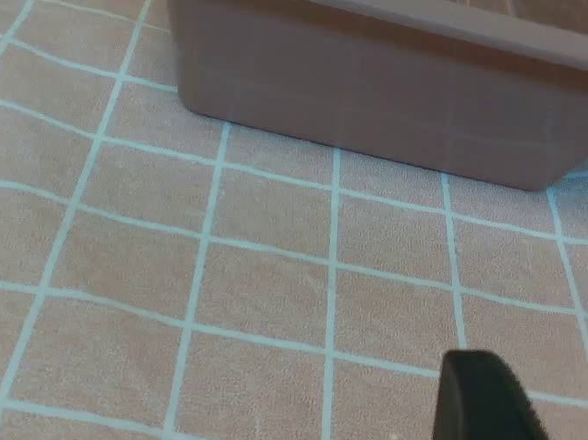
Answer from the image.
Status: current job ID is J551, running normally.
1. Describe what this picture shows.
A brown container sits on a tan surface with a pale blue grid pattern, and a dark gripper finger shows at the bottom right.
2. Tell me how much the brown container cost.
I can't tell the container's price from the photo.
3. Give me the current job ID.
The job ID is J551.
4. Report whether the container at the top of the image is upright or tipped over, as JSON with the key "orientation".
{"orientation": "upright"}
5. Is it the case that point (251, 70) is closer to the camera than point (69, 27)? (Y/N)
Y
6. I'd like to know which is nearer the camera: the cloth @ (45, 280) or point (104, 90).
the cloth @ (45, 280)
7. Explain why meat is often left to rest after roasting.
Resting lets the juices settle back through the meat, so less runs out when it is carved.
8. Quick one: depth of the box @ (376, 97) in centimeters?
Maybe 29.4cm.
